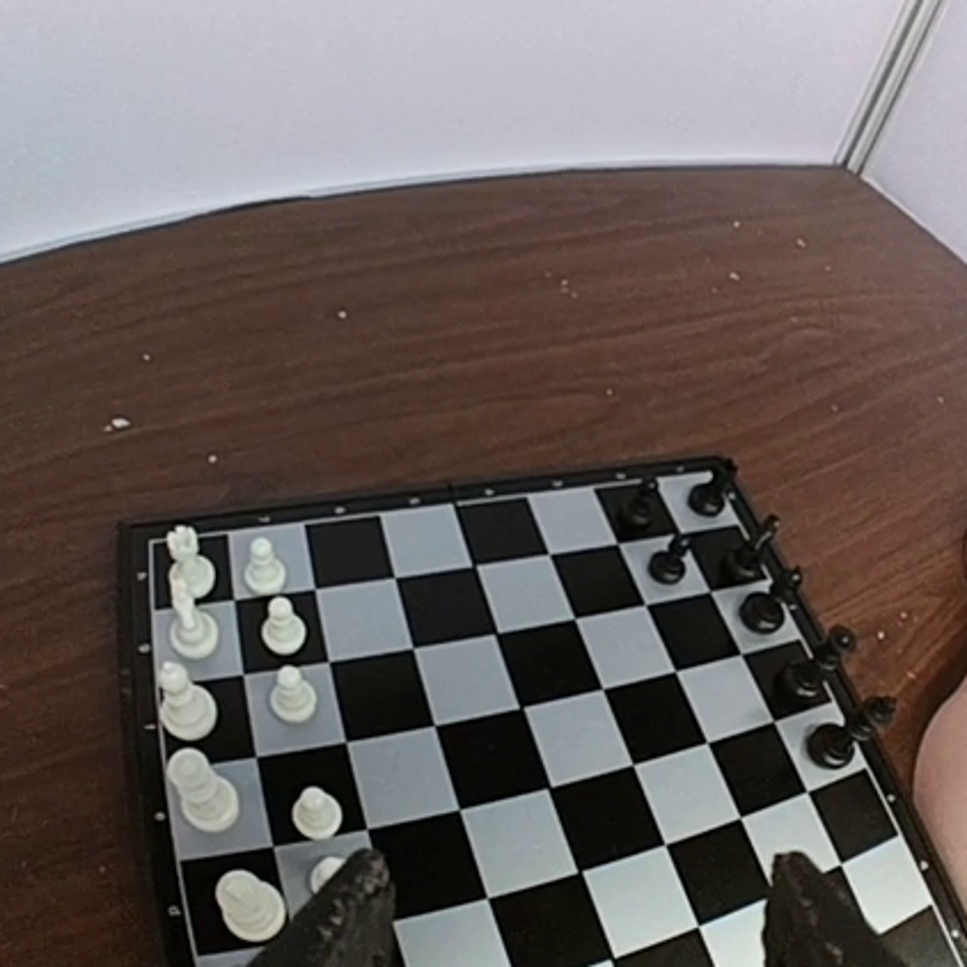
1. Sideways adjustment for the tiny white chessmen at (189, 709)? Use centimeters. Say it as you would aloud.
Left: thirteen centimetres.
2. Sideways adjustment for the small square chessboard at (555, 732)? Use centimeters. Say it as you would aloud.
Left: one centimetre.
